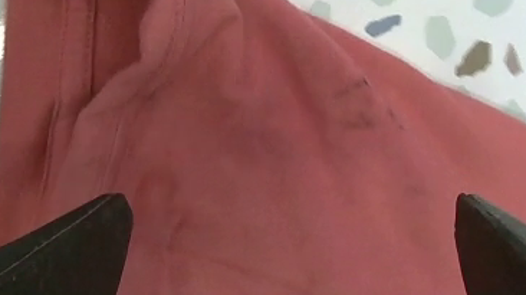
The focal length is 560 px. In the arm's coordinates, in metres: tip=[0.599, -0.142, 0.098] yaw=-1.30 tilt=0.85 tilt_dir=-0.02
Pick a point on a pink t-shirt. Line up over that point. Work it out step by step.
Pink t-shirt: pixel (291, 166)
Spot straight below the gripper: (245, 173)
Error right in the picture ≈ 0.018 m
Error up in the picture ≈ 0.001 m
Picture right, in the arm's axes = (cos(yaw), sin(yaw)) = (cos(-1.30), sin(-1.30)) = (0.267, -0.964)
Picture up, in the arm's axes = (-sin(yaw), cos(yaw)) = (0.964, 0.267)
Move = error right × picture right + error up × picture up = 0.018 × (0.267, -0.964) + 0.001 × (0.964, 0.267) = (0.006, -0.017) m
Target = tip + move = (0.599, -0.142) + (0.006, -0.017) = (0.605, -0.159) m
Length of the move = √(0.006² + (-0.017)²) = 0.018 m
Lined up already (within 0.02 m)? 0.018 < 0.02, so yes
